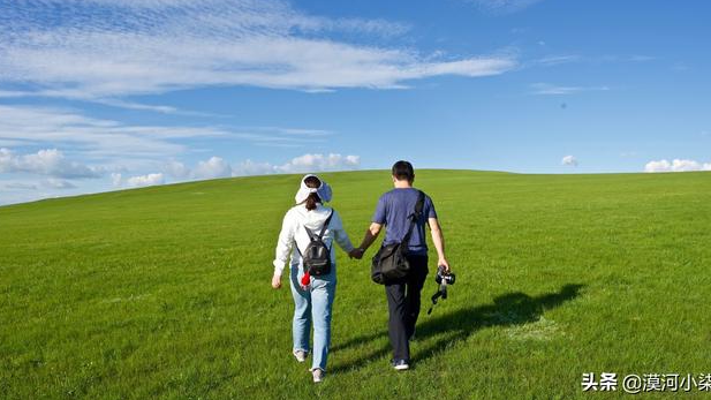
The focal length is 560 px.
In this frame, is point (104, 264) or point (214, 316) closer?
point (214, 316)

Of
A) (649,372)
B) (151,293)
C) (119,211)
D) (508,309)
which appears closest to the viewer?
(649,372)

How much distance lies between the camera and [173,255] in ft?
66.8

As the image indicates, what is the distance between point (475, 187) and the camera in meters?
64.7

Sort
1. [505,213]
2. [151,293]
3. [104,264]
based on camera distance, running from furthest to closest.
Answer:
[505,213]
[104,264]
[151,293]

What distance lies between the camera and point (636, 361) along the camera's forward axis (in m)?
8.04

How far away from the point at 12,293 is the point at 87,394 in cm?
897

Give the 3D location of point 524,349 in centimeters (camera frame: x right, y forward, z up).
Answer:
(260, 852, -230)

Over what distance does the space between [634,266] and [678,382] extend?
794 cm

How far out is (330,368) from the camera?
811 cm

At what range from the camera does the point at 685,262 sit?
15.1m

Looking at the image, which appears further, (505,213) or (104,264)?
(505,213)

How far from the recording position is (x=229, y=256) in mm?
19443

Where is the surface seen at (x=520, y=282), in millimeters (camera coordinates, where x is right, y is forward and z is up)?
(3961, 13325, -1994)

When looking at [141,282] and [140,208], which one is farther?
[140,208]

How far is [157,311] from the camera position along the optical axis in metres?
11.9

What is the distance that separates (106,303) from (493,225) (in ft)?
57.4

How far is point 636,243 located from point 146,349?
15.6 metres

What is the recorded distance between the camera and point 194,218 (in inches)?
1626

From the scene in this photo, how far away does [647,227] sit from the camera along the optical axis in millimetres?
21867

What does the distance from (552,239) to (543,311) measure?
10100 mm

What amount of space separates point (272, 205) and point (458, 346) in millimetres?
45658

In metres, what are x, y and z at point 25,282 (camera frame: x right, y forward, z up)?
(-9.45, 16.05, -2.38)
